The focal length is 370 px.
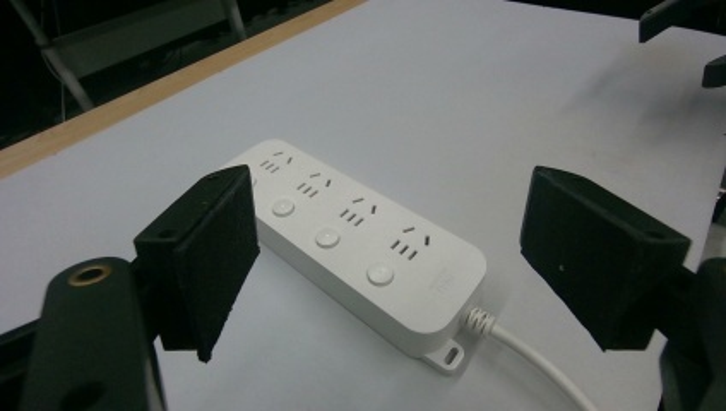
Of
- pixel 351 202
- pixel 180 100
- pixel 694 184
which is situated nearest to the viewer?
pixel 351 202

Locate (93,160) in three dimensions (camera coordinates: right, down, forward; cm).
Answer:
(-26.4, -4.5, 36.0)

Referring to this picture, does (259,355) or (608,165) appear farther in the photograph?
(608,165)

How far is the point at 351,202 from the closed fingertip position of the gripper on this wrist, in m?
0.143

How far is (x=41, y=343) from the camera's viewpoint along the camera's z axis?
53mm

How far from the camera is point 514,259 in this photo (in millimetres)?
249

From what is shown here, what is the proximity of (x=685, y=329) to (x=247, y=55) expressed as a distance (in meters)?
0.578

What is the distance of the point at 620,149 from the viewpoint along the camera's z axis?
0.321 metres

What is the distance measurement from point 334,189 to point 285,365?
11.8cm

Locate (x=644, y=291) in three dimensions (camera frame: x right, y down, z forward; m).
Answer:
(0.056, 0.017, 0.074)

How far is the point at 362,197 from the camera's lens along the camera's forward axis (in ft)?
0.840

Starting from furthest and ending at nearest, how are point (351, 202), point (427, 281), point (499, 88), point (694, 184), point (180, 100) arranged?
point (180, 100), point (499, 88), point (694, 184), point (351, 202), point (427, 281)

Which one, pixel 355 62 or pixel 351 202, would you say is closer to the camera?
pixel 351 202

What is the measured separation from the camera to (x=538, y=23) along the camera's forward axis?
52.4 cm

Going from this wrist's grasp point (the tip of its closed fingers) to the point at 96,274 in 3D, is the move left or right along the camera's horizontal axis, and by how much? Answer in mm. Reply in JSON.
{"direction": "left", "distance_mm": 60}

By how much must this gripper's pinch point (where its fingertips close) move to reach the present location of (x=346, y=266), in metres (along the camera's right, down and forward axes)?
(-0.019, 0.033, 0.106)

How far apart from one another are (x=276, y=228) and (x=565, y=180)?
0.600 feet

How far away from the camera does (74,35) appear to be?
138.2 cm

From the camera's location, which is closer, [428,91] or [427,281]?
[427,281]

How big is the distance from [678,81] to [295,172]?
41.5 cm

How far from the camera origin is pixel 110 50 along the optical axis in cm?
148.2

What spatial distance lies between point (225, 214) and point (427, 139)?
0.286 meters

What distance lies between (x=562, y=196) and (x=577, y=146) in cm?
28.0

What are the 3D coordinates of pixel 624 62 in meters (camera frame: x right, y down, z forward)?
(0.303, -0.167, 0.428)

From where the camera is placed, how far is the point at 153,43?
1.586m

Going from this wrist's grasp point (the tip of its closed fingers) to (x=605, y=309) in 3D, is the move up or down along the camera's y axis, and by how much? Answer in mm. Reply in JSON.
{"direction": "down", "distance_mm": 20}

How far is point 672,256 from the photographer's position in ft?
0.230
